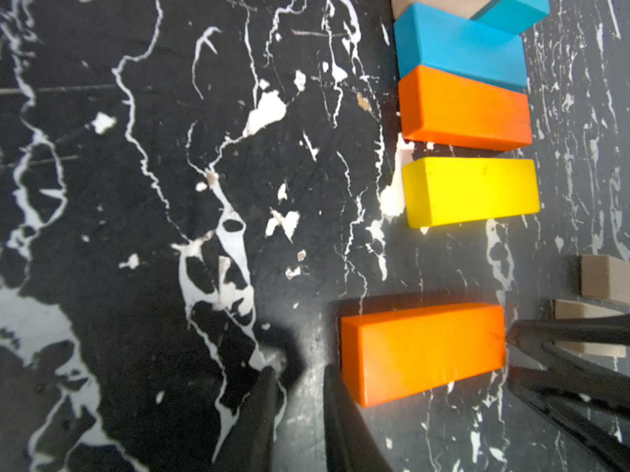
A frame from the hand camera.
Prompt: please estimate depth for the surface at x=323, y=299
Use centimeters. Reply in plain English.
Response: In camera coordinates, the surface at x=323, y=299 has a depth of 11.2 centimeters.

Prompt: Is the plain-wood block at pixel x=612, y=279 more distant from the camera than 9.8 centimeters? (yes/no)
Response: yes

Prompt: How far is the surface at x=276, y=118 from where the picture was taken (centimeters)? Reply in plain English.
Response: The range from the camera to the surface at x=276, y=118 is 10.7 centimeters.

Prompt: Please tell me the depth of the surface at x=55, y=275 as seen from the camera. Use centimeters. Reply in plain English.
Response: The distance between the lens and the surface at x=55, y=275 is 7.4 centimeters.

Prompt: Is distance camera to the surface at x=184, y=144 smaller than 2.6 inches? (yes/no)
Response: no

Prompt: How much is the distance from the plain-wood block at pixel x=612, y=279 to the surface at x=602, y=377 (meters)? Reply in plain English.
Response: The distance from the plain-wood block at pixel x=612, y=279 to the surface at x=602, y=377 is 0.129 meters.

